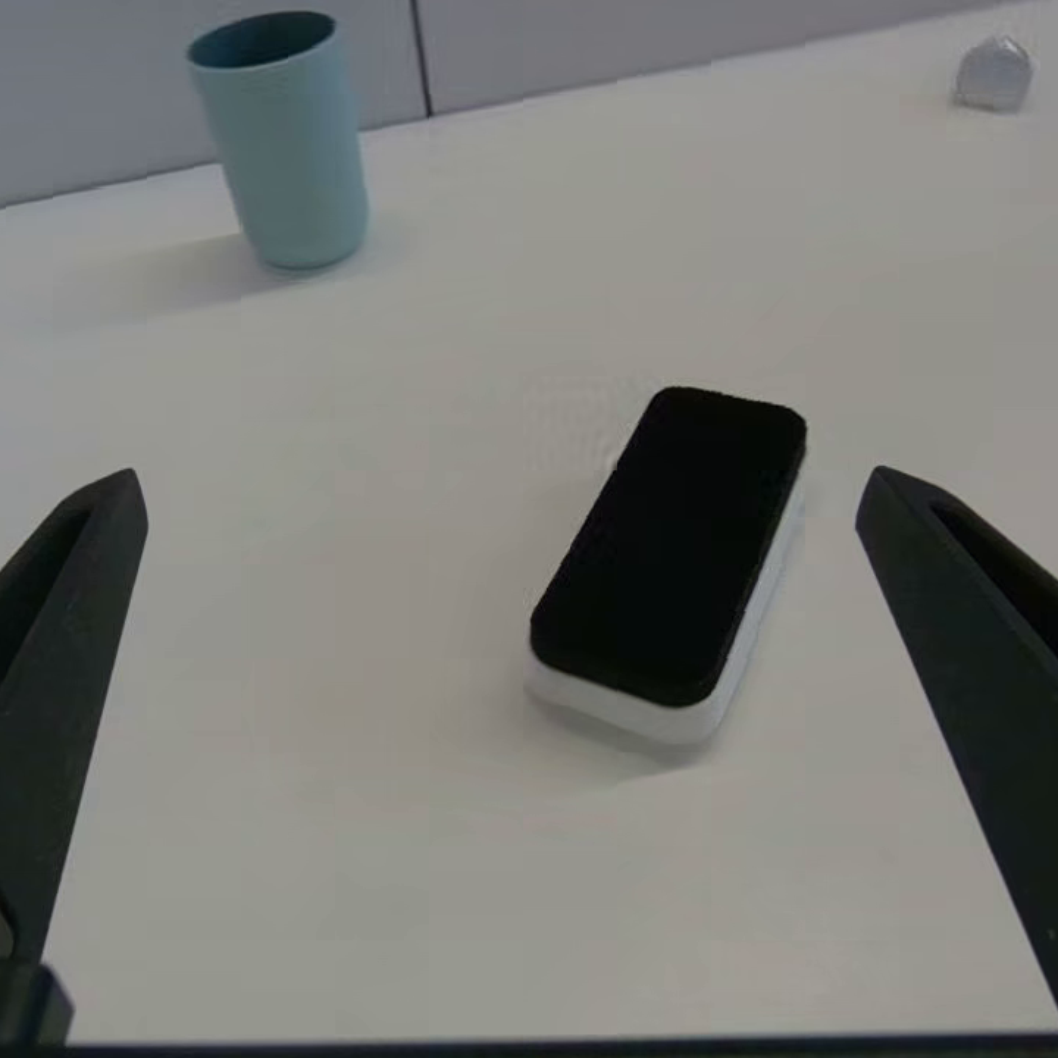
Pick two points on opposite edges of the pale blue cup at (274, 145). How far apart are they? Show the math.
Real span ≈ 6.7 cm
Opposite edges: (220, 159), (355, 125)
Span in the image = √((355 - 220)² + (159 - 125)²) = 139 px
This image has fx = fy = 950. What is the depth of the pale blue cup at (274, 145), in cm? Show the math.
Distance = focal length · real span / span in the image = 950 · 6.7 / 139 = 45.8 cm
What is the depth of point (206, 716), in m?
0.31
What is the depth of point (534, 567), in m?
0.33
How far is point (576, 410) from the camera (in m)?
0.39
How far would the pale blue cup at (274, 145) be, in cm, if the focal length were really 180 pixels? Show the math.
Distance = focal length · real span / span in the image = 180 · 6.7 / 139 = 8.7 cm
